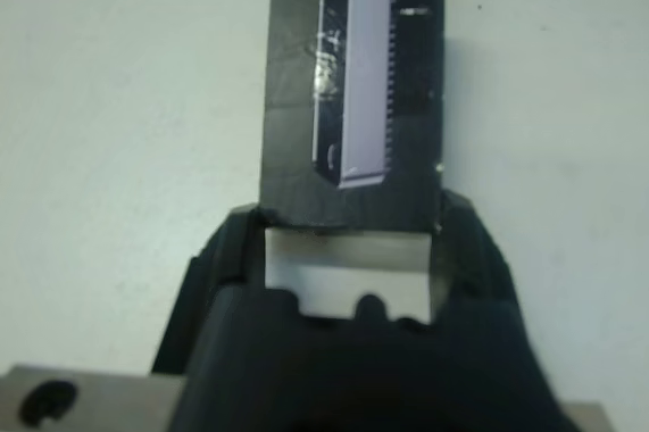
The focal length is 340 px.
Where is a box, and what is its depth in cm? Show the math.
Pixel: (352, 136)
Endpoints: (266, 92), (441, 95)
Span in pixels = sqrt((441 - 266)^2 + (95 - 92)^2) = 175 px
Actual span ≈ 5.2 cm
Distance from the camera = focal length * actual span / span in pixels = 340 * 5.2 / 175 = 10.1 cm
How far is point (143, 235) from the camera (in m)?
0.120
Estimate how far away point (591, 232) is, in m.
0.114
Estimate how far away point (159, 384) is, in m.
0.051
